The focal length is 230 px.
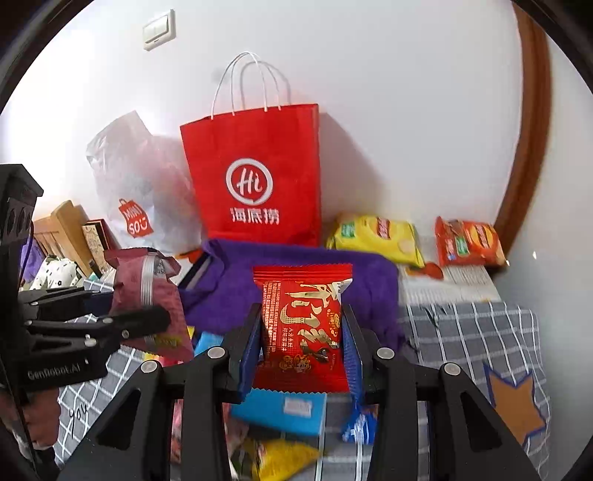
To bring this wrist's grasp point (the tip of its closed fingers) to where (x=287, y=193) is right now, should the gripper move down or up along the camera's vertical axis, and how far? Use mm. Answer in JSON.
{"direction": "up", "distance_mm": 132}

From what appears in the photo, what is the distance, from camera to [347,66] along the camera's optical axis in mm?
293

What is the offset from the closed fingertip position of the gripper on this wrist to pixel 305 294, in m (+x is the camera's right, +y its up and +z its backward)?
(0.001, 0.016, 0.020)

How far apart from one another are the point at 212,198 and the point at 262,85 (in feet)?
0.770

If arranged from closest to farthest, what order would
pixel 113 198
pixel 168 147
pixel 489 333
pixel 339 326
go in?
pixel 339 326 < pixel 489 333 < pixel 113 198 < pixel 168 147

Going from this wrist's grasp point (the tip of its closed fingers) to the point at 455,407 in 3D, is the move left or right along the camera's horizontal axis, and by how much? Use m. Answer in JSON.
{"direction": "right", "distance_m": 0.046}

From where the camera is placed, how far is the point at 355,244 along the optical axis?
406mm

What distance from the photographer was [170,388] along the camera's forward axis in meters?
0.062

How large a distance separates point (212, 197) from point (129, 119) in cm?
24.4

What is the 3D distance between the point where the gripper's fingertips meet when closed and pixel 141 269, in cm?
11.9

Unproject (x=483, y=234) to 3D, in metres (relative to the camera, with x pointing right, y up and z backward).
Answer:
(0.410, 0.039, -0.391)

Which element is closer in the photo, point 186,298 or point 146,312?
point 146,312

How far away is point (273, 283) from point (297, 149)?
10.12 inches

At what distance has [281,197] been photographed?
368 millimetres

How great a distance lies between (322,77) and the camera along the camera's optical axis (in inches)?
12.35

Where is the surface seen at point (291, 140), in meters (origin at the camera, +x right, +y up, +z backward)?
(-0.014, 0.162, -0.302)

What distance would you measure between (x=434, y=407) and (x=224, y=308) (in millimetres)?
333

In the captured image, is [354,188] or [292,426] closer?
[292,426]

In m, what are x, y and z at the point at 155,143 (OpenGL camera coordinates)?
(-0.290, 0.217, -0.347)

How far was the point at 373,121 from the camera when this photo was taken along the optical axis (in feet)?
1.170

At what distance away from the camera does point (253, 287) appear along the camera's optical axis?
1.242ft

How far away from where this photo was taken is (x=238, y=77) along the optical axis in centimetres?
32.3

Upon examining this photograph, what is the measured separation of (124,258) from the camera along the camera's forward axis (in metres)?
0.141

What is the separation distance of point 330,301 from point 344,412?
0.638 ft

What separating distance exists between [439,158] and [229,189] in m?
0.416

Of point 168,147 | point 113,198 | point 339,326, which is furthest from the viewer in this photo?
point 168,147

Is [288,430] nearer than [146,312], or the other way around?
[146,312]
